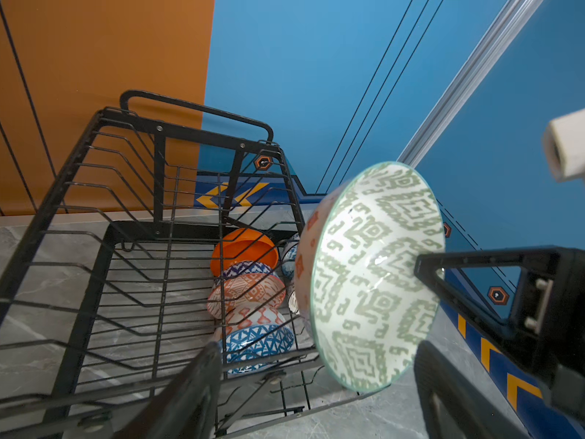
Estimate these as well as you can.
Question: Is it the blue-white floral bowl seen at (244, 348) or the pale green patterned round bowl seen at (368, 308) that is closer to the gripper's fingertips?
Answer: the pale green patterned round bowl

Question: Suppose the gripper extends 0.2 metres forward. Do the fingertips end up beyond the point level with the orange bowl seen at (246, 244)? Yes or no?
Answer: no

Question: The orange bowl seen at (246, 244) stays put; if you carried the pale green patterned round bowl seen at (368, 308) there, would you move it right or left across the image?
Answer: left

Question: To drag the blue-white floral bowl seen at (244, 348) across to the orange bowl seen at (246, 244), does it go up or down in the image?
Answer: up

